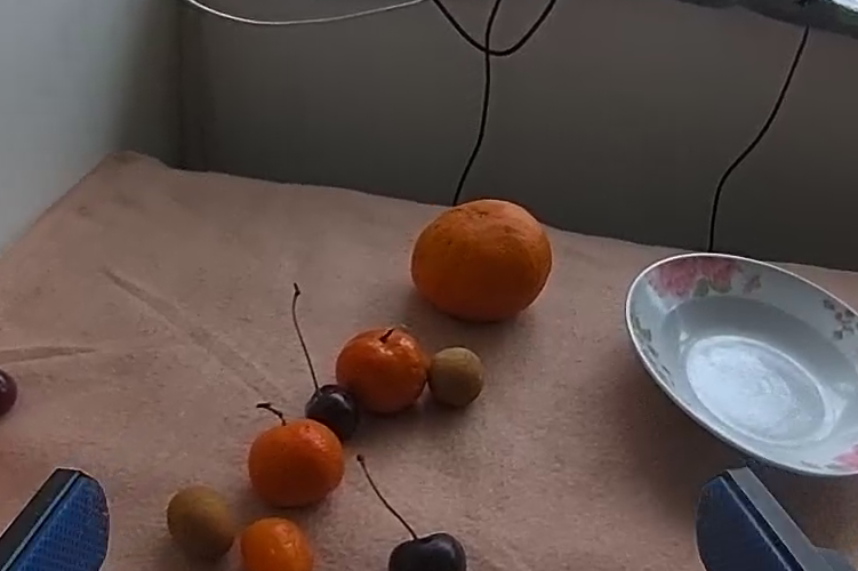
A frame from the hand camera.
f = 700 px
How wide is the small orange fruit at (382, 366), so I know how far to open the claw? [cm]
3.9 centimeters
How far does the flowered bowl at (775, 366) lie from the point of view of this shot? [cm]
36.2 centimeters
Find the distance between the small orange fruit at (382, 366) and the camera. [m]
0.305 meters
